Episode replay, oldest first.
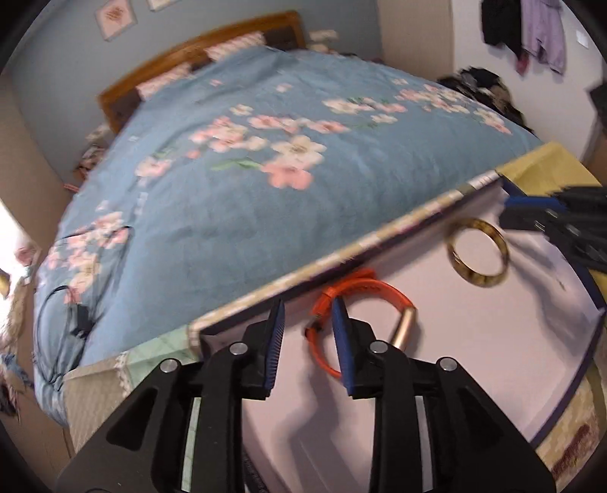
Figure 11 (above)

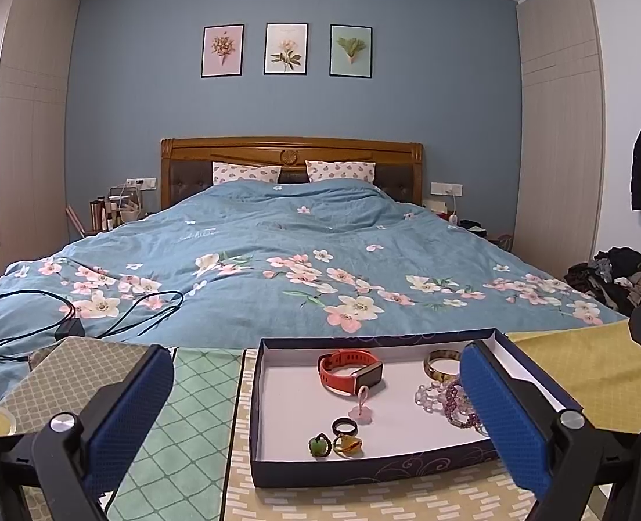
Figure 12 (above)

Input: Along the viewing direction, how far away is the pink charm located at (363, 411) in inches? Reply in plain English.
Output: Measured from the camera, the pink charm located at (363, 411) is 12.5 in away.
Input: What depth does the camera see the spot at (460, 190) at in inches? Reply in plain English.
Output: Along the camera's viewing axis, the spot at (460, 190) is 98.5 in out.
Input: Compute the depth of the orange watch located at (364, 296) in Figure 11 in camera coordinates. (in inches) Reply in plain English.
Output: The distance from the camera to the orange watch located at (364, 296) in Figure 11 is 6.3 in.
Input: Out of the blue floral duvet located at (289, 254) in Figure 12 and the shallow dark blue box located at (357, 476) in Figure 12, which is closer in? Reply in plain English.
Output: The blue floral duvet located at (289, 254) in Figure 12 and the shallow dark blue box located at (357, 476) in Figure 12 differ in depth, and the closer of them is the shallow dark blue box.
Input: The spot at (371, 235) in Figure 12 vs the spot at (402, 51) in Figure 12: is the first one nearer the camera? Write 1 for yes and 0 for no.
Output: 1
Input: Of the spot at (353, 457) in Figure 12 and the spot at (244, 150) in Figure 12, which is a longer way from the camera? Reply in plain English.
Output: Between the spot at (244, 150) in Figure 12 and the spot at (353, 457) in Figure 12, the one that lies farther from the camera is the spot at (244, 150) in Figure 12.
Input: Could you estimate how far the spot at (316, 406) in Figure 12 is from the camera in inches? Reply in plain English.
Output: The spot at (316, 406) in Figure 12 has a depth from the camera of 13.0 in.
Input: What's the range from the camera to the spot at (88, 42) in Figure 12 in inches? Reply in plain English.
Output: The camera's distance to the spot at (88, 42) in Figure 12 comes out to 79.9 in.
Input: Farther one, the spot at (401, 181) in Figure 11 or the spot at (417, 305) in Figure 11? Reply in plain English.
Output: In terms of distance to the camera, between the spot at (401, 181) in Figure 11 and the spot at (417, 305) in Figure 11 the larger belongs to the spot at (401, 181) in Figure 11.
